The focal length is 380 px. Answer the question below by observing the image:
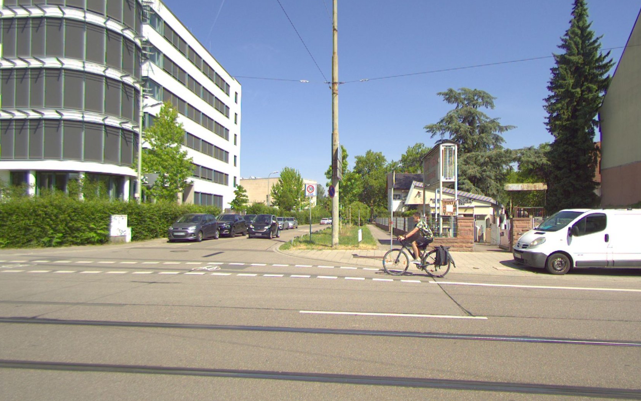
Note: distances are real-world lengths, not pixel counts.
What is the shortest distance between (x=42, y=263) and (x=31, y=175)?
55.1 ft

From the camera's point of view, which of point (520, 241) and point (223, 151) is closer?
point (520, 241)

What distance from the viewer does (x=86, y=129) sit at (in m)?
24.8

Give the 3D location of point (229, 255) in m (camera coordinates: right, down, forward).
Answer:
(-3.25, 1.89, 13.54)

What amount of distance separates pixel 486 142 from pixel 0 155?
65.1 m

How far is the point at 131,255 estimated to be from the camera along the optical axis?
13384mm

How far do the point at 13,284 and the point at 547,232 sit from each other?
1378 centimetres

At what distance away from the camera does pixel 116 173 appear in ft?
88.6

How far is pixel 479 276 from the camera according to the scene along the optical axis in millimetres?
10209

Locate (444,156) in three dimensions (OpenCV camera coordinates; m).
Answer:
(5.52, -1.88, 16.63)

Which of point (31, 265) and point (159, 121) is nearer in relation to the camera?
point (31, 265)

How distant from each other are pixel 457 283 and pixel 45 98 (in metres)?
26.7

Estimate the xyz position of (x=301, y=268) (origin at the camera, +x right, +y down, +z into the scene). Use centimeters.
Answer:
(-53, 190, 1094)

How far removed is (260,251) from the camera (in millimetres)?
15233

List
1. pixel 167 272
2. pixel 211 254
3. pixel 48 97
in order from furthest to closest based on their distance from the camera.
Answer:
pixel 48 97 > pixel 211 254 > pixel 167 272

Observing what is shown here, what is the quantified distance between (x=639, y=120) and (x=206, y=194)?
42.7 meters

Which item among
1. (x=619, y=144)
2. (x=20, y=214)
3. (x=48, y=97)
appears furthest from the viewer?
(x=619, y=144)

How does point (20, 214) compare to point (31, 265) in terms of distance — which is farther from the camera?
point (20, 214)

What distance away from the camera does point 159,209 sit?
72.0ft

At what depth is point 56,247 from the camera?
15.8 metres

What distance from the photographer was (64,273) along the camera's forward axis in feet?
31.3

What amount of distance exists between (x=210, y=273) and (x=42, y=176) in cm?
2785

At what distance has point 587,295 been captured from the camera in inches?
295
